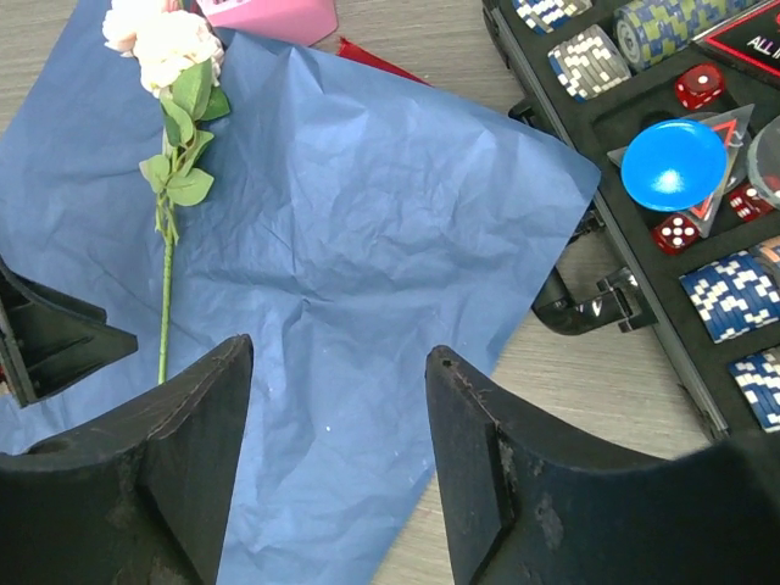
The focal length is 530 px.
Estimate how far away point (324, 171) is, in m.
0.373
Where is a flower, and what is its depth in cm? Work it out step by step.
Pixel: (177, 42)
Opposite edges: (137, 59), (220, 41)
Apparent size = sqrt((220 - 137)^2 + (59 - 41)^2) = 85 px
Actual size ≈ 7.3 cm
Distance = focal length * actual size / apparent size = 530 * 7.3 / 85 = 45.5 cm
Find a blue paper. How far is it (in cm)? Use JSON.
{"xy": [377, 230], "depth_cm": 36.8}
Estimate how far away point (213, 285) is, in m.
0.445
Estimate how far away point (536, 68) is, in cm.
32.0
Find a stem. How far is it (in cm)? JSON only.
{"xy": [170, 246], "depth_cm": 45.4}
